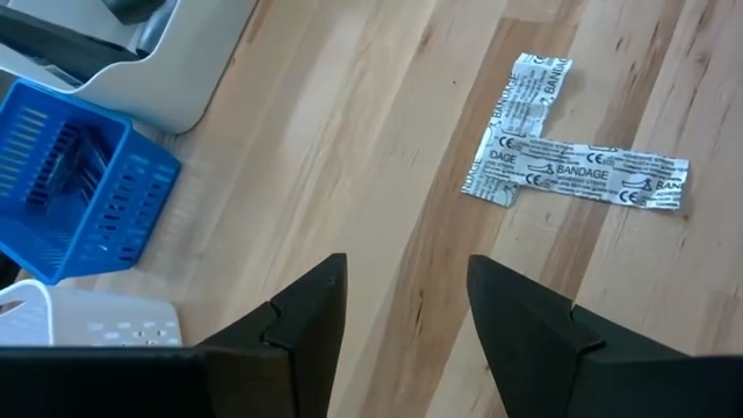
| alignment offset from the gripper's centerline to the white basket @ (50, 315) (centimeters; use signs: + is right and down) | (-16, 5) |
